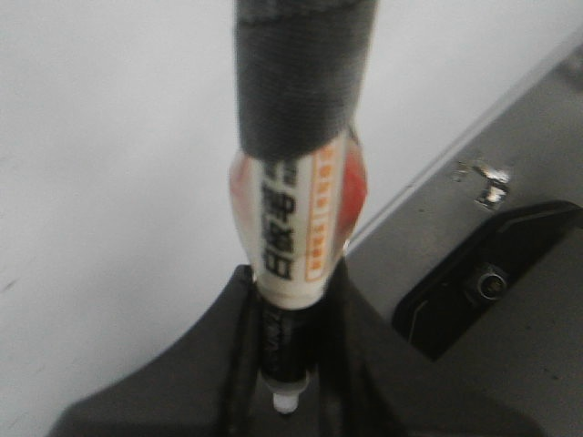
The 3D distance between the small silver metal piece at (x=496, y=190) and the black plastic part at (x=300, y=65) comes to 114.0 cm.
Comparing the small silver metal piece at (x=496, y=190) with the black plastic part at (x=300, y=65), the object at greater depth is the small silver metal piece.
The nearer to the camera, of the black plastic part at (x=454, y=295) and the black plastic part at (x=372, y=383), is the black plastic part at (x=372, y=383).
